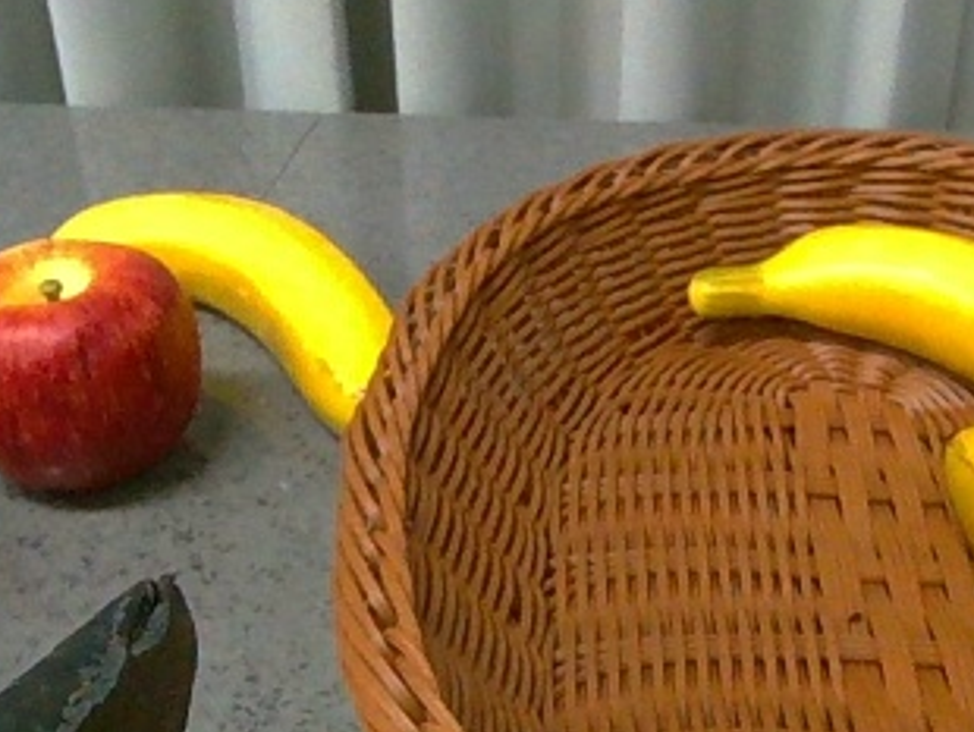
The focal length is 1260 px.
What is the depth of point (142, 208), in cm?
45.3
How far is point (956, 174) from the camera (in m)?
0.417
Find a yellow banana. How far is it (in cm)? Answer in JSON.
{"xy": [252, 262], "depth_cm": 42.1}
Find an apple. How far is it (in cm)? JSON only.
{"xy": [64, 337], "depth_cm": 34.5}
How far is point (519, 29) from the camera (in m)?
0.655
